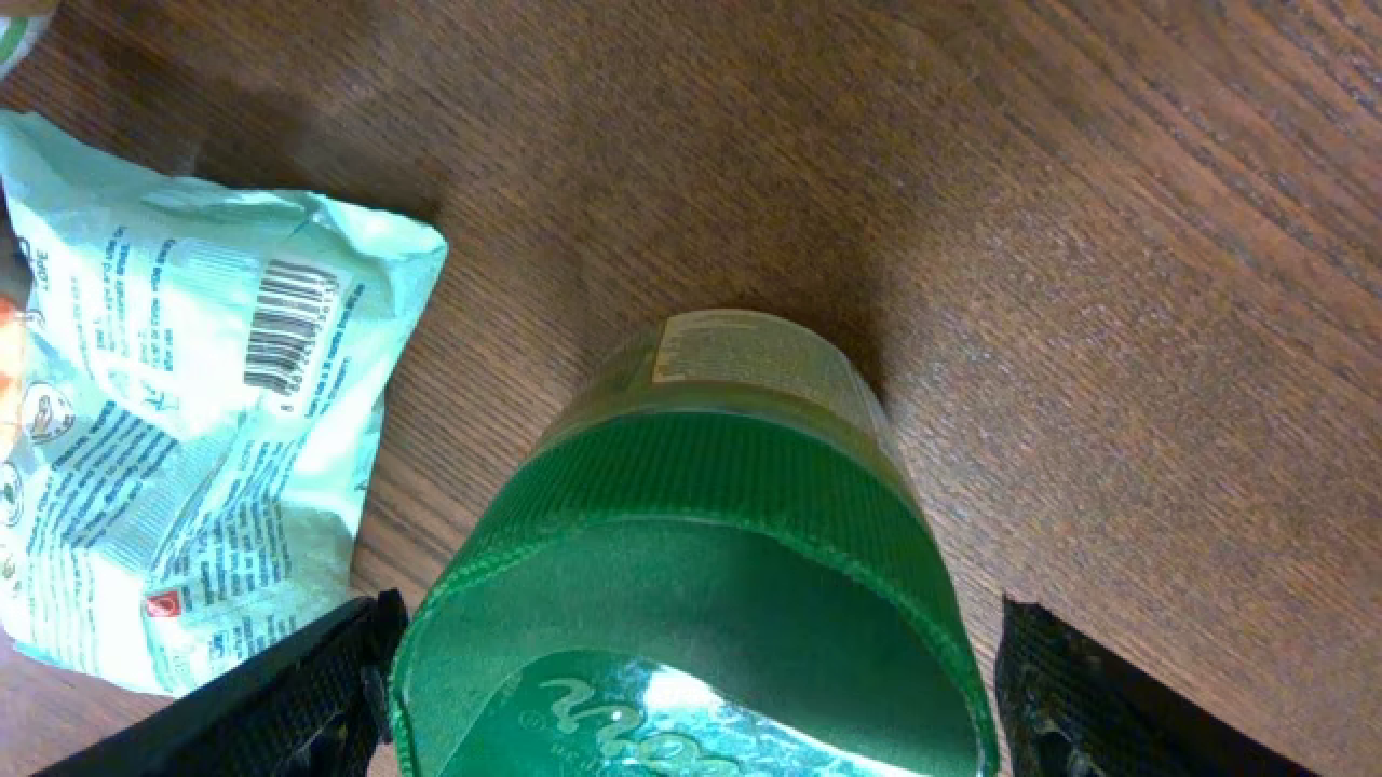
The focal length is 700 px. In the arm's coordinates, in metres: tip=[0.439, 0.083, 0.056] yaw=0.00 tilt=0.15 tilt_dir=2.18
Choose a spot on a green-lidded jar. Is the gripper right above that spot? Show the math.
Green-lidded jar: at (687, 618)
Spot straight below the gripper: (683, 643)
Offset right in the picture ≈ 0.002 m
Offset up in the picture ≈ 0.018 m
Picture right, in the arm's axes = (cos(yaw), sin(yaw)) = (cos(0.00), sin(0.00)) = (1.000, 0.000)
Picture up, in the arm's axes = (-sin(yaw), cos(yaw)) = (0.000, 1.000)
Move = offset right × picture right + offset up × picture up = 0.002 × (1.000, 0.000) + 0.018 × (0.000, 1.000) = (0.002, 0.018) m
Target = tip + move = (0.439, 0.083) + (0.002, 0.018) = (0.441, 0.101) m
Length of the move = √(0.002² + 0.018²) = 0.018 m
Lined up (within 0.02 m)? 0.018 < 0.02, so yes
